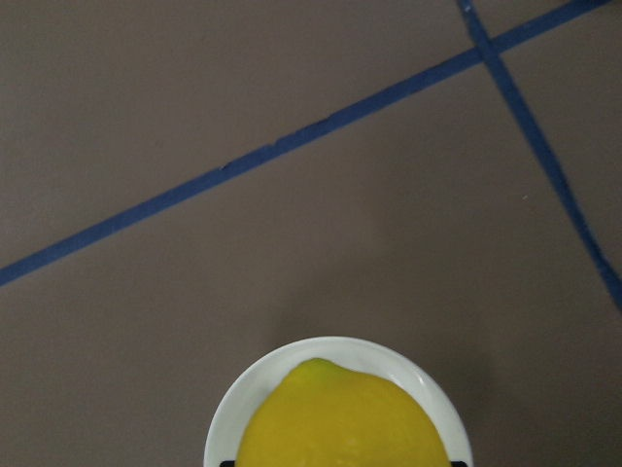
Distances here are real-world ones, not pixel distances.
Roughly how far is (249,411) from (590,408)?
178 mm

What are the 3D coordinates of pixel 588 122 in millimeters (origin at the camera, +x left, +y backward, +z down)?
(-151, -245, -62)

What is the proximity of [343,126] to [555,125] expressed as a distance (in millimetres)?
116

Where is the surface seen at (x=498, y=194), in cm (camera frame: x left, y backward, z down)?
(-10.2, -24.7, -2.3)

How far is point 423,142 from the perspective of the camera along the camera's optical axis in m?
0.25

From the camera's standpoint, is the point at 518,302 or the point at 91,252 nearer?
the point at 518,302

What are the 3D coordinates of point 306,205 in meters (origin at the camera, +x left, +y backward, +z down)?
(0.003, -0.257, -0.017)

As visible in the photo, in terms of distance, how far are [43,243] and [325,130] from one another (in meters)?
0.18

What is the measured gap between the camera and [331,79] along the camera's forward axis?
0.26 meters

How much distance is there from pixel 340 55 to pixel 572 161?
0.14 metres

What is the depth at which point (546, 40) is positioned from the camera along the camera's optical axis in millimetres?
250

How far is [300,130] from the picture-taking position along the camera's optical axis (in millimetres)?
260

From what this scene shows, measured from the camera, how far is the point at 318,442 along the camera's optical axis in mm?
158

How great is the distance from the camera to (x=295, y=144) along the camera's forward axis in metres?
0.26

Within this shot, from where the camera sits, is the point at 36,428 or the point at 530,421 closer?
the point at 530,421

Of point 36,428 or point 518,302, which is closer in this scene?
point 518,302

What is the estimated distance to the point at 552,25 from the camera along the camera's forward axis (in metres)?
0.25

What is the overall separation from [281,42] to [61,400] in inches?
9.72

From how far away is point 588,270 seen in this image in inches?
9.44

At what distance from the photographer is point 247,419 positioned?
22.4cm

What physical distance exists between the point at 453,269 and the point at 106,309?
0.20 m
